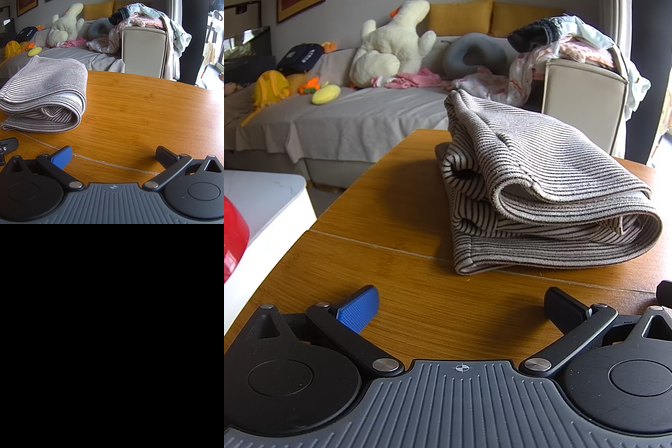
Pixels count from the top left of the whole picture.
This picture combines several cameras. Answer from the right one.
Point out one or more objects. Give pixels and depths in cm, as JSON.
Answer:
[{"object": "striped garment", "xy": [532, 194], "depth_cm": 13.8}]

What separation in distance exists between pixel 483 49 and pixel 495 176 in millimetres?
1208

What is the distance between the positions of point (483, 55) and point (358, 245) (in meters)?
1.202

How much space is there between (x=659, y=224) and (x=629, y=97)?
36.40 inches

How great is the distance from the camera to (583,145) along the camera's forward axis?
0.201m

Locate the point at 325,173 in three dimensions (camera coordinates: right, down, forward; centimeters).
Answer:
(-58.5, -24.2, 112.4)

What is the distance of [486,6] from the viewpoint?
1045mm

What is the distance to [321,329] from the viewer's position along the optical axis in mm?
75

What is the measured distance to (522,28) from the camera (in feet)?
2.058

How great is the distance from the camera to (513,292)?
0.522 feet

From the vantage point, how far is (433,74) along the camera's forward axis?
3.724ft

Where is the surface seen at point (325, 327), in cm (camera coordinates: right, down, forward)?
(-4.2, 3.5, 7.6)

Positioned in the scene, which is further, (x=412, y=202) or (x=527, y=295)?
(x=412, y=202)

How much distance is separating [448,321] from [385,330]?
0.122 ft

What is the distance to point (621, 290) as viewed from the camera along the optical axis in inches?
5.99

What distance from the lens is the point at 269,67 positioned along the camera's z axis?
1.651 metres

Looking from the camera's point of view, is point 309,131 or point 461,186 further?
point 309,131

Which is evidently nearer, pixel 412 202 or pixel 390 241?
pixel 390 241
